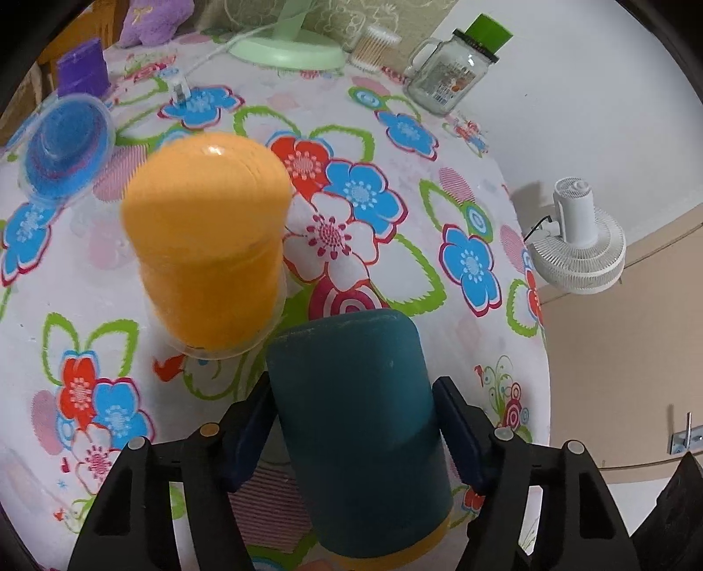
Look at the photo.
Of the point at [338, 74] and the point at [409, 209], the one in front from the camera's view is the point at [409, 209].
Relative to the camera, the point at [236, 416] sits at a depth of 83 mm.
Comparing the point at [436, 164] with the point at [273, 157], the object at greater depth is the point at [436, 164].
